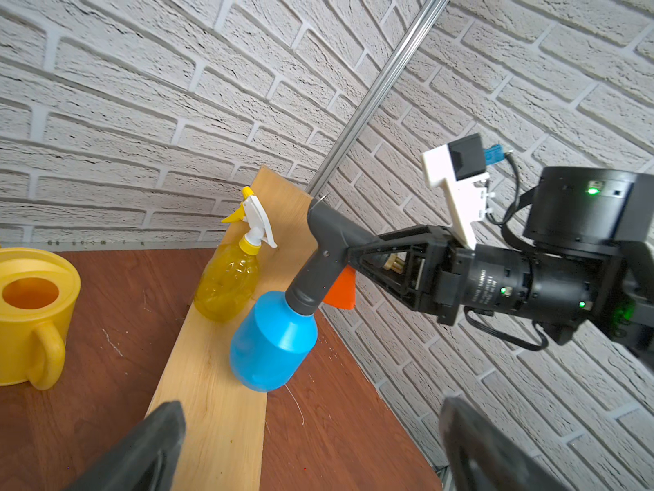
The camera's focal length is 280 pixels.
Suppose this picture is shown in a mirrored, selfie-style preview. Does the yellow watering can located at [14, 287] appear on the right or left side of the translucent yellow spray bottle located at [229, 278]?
right
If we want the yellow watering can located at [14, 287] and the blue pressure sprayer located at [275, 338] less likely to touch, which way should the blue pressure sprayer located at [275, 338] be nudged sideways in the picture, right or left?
right
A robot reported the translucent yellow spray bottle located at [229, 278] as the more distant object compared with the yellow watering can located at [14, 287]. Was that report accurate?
yes
